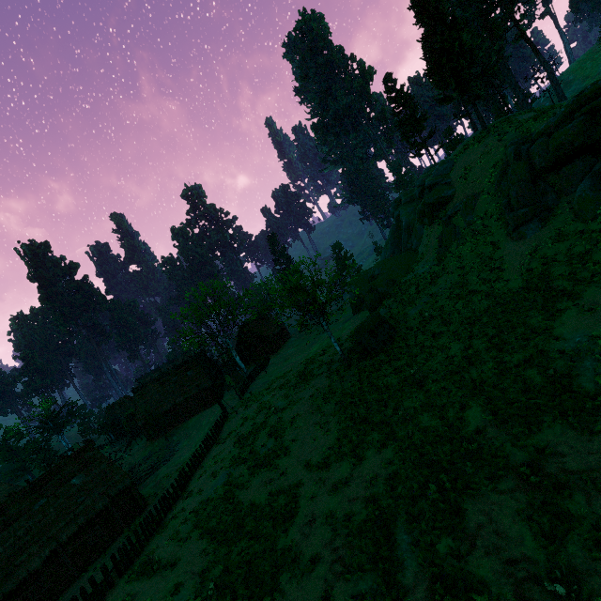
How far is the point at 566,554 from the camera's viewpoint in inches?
310

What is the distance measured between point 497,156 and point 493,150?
2.56ft

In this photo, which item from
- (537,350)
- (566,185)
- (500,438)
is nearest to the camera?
(500,438)

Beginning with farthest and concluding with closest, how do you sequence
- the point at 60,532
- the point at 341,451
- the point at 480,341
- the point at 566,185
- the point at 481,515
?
the point at 60,532 → the point at 566,185 → the point at 341,451 → the point at 480,341 → the point at 481,515

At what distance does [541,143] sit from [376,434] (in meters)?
22.2

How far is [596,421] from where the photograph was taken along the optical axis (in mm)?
10109

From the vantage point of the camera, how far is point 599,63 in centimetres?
5759

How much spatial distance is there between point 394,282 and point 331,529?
2818 cm

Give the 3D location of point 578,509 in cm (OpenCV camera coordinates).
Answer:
(790, 593, 852)

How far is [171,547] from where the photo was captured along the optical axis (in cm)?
1748

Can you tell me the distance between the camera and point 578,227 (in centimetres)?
1694

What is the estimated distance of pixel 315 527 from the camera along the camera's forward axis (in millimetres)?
14188

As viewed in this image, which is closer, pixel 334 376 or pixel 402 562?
pixel 402 562

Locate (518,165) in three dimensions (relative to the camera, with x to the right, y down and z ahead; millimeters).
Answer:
(16041, -9901, 22078)

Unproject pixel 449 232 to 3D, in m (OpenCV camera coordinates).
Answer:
(13.80, -6.31, 27.86)

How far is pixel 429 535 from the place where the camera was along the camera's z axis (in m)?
10.2

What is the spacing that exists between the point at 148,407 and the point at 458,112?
9286 centimetres

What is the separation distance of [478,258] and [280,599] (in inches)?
956

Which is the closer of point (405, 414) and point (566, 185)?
point (405, 414)

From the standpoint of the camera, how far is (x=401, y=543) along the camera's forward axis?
35.3 ft

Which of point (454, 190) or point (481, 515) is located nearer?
point (481, 515)

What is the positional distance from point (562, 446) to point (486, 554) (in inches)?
174

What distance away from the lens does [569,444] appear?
10094 mm
